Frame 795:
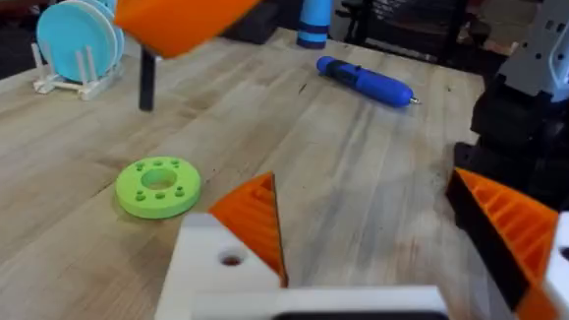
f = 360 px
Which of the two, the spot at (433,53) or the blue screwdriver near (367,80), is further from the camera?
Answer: spot at (433,53)
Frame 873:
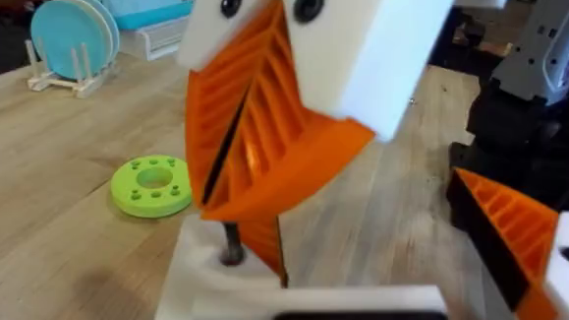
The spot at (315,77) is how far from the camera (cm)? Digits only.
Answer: 11.3
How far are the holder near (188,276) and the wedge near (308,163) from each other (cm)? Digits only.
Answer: 5.1
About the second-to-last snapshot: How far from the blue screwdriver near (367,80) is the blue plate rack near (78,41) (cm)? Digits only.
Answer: 49.0
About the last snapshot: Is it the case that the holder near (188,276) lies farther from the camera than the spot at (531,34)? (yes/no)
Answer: no
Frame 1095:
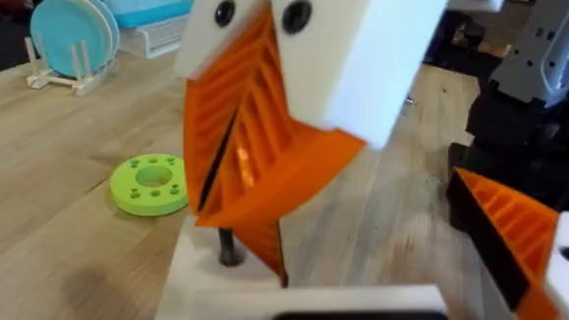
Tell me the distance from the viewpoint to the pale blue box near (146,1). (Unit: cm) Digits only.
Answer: 66.5
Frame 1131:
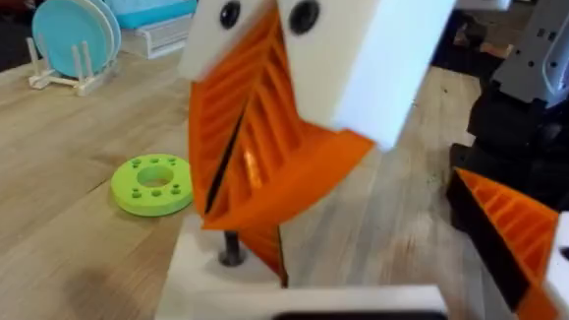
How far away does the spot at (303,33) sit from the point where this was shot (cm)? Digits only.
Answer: 11.9
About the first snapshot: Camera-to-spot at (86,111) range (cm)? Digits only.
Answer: 52.4
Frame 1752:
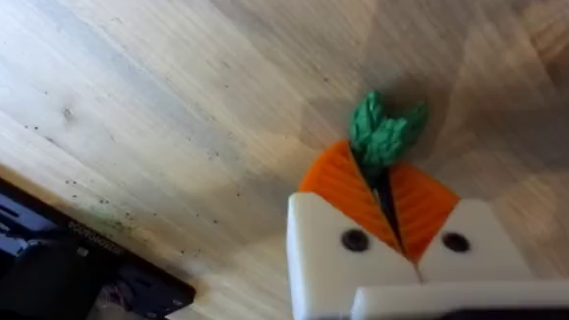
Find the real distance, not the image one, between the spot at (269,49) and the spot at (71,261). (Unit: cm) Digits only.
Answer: 20.6
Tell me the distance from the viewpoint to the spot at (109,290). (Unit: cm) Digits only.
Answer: 29.3
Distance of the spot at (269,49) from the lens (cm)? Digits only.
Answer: 17.6
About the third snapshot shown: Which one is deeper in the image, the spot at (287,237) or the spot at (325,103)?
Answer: spot at (287,237)
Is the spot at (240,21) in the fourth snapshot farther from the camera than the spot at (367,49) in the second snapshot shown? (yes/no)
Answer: yes
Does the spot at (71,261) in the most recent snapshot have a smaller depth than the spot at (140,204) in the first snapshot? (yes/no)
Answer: yes
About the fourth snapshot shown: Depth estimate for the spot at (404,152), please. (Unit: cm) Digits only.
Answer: 54.4
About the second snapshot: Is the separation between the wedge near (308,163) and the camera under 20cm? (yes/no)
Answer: yes
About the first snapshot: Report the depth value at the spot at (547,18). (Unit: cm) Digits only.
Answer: 35.5
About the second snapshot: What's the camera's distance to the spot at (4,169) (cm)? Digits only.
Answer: 39.7
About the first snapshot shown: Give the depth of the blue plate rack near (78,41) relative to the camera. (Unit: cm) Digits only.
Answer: 54.9
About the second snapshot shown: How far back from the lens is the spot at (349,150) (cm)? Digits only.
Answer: 12.2
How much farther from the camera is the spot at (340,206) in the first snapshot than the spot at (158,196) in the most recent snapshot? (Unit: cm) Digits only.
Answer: 18.7
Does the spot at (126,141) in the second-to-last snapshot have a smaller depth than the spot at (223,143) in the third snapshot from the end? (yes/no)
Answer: no
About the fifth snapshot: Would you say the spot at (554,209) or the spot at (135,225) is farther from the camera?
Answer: spot at (135,225)
